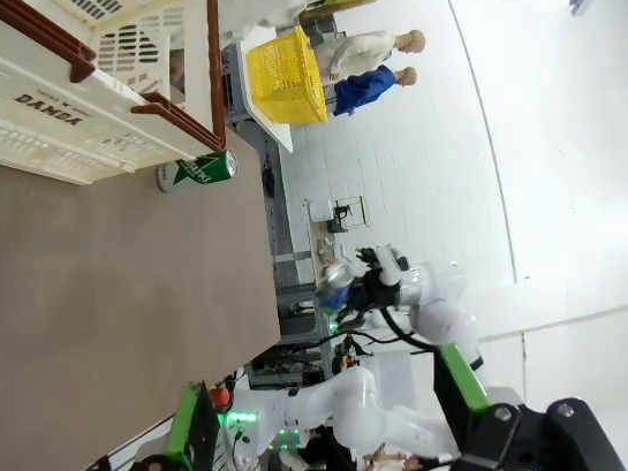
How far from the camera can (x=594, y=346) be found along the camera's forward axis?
3935mm

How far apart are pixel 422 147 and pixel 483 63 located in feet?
4.438

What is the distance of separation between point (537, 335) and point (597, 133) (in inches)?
99.06

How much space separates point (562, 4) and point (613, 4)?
2.728 feet

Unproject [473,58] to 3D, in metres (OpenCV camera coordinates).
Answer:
(1.941, -2.185, 4.532)

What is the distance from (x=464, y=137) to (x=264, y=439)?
429.1cm

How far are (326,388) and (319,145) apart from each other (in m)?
4.220

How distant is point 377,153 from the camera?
4.800m

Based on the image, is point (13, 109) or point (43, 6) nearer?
point (13, 109)

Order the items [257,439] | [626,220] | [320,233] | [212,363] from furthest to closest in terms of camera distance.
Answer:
[626,220], [320,233], [257,439], [212,363]

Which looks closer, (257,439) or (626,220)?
(257,439)

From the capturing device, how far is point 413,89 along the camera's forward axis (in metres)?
4.720

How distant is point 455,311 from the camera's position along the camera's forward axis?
0.796m

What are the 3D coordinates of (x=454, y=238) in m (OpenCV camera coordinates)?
(1.585, 0.030, 4.505)

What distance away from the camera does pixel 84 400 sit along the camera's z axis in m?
0.418

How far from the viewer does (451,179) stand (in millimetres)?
4553

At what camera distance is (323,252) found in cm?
329.7

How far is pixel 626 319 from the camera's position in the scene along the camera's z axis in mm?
3830

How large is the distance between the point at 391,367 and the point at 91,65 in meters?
3.844

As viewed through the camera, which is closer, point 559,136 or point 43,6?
point 43,6

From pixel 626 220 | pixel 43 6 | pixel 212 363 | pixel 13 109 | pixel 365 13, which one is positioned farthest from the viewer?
pixel 365 13

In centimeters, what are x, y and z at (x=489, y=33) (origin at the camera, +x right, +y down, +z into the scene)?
(218.5, -253.9, 447.8)

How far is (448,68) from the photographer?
15.121 feet
